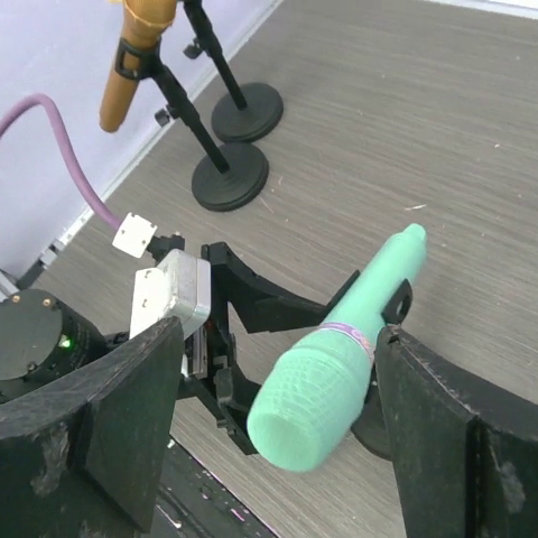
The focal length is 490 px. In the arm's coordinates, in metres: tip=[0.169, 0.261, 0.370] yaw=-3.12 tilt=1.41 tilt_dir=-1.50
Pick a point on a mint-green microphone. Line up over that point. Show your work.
Mint-green microphone: at (311, 398)
Where the gripper would land: (404, 481)
Gap right in the image ≈ -0.007 m
Gap up in the image ≈ -0.002 m
Image right, in the arm's axes = (cos(yaw), sin(yaw)) = (cos(-3.12), sin(-3.12)) = (-1.000, -0.022)
Image up, in the arm's axes = (-sin(yaw), cos(yaw)) = (0.022, -1.000)
Move = gap right × image right + gap up × image up = -0.007 × (-1.000, -0.022) + (-0.002) × (0.022, -1.000) = (0.007, 0.002) m
Goal = tip + move = (0.169, 0.261) + (0.007, 0.002) = (0.176, 0.263) m
Distance to move = √(0.007² + 0.002²) = 0.007 m
Lined up already (within 0.02 m)? 0.007 < 0.02, so yes
